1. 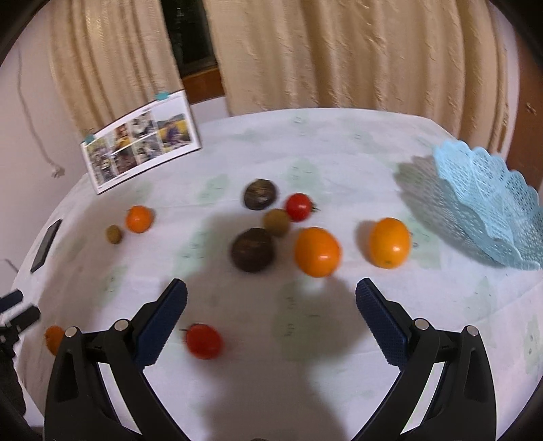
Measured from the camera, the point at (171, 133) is 37.9 centimetres away.
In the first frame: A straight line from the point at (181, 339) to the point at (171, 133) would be 39.5 centimetres long.
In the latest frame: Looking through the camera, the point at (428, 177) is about 22.6 centimetres away.
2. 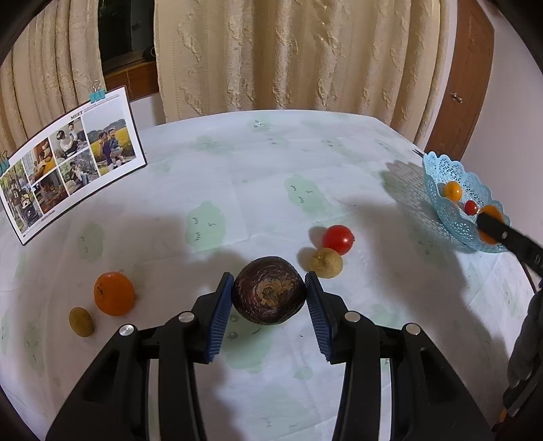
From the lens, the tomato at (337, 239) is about 17.7 centimetres away.
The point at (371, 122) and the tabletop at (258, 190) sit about 43.6 centimetres from each other.
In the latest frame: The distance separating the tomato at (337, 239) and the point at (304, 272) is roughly 4.2 centimetres.
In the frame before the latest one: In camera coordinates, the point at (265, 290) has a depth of 16.2 centimetres.
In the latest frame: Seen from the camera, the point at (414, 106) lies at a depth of 66.1 centimetres.
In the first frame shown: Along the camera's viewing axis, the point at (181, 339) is 13.8 centimetres out.
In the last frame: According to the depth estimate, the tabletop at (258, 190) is 24.7 centimetres from the camera.
